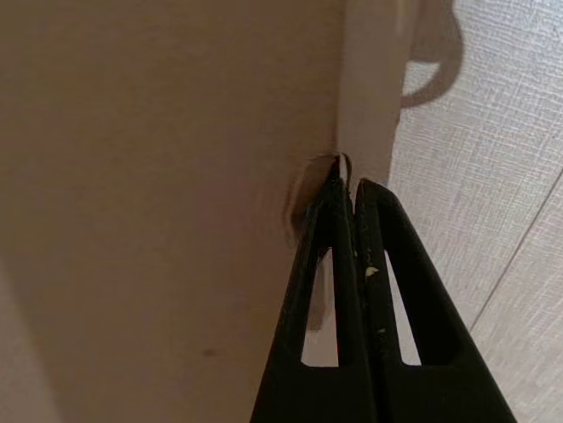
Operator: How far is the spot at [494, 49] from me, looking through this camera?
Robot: 7.9 inches.
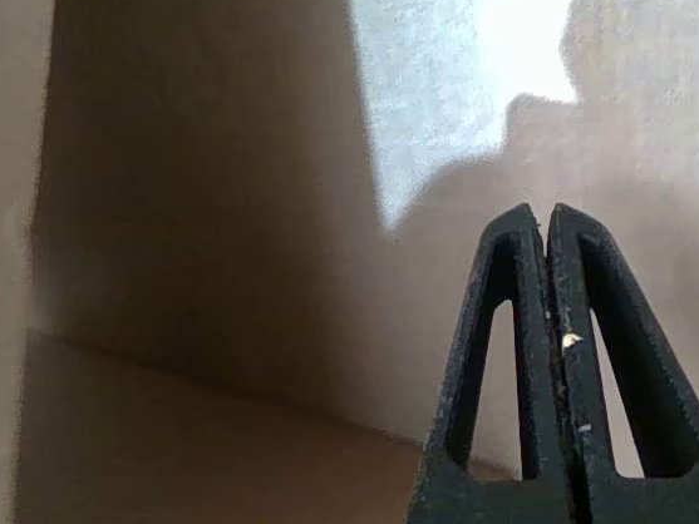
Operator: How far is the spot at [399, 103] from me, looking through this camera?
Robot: 7.7 inches.
